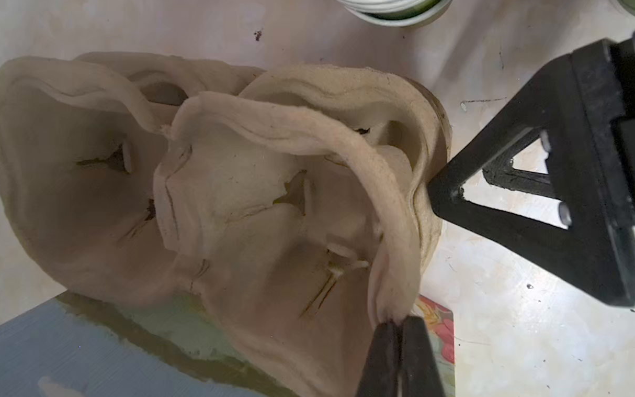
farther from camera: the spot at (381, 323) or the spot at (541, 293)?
The spot at (541, 293)
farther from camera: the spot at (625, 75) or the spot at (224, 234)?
The spot at (224, 234)
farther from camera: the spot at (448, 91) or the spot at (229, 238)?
The spot at (448, 91)
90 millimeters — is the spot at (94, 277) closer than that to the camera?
No
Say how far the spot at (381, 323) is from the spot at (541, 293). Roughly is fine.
234 millimeters
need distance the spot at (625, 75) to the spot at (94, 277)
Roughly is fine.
229 millimeters
